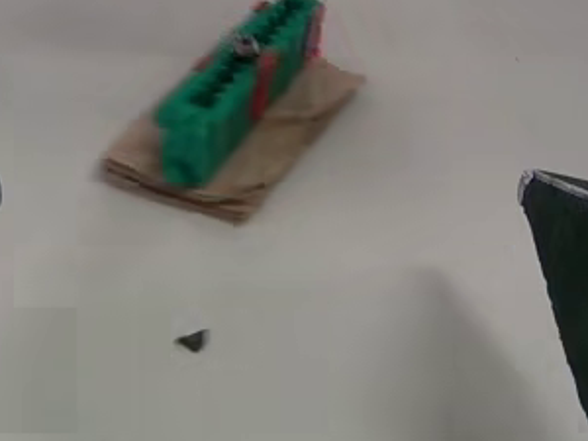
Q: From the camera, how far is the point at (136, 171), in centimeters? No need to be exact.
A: The camera is 13 cm from the point at (136, 171).
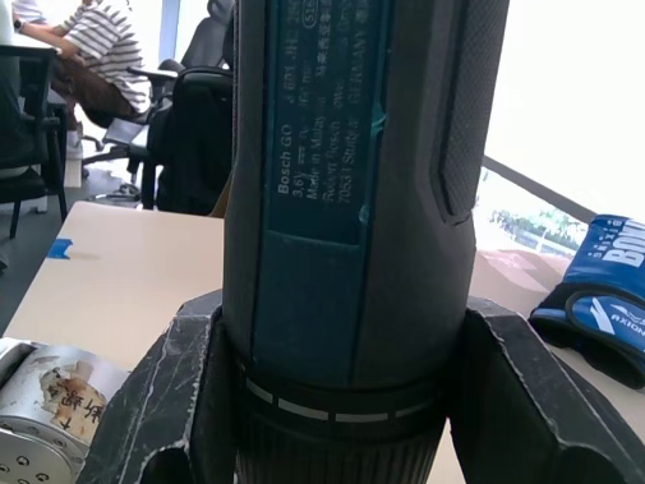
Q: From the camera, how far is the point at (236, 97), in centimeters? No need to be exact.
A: The camera is 7 cm from the point at (236, 97).
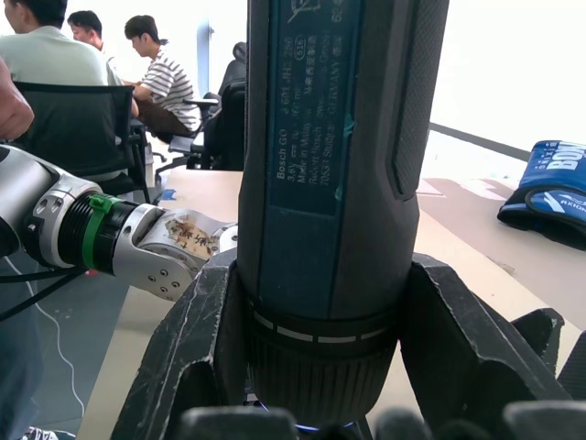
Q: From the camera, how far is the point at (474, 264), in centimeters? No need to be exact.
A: The camera is 41 cm from the point at (474, 264).
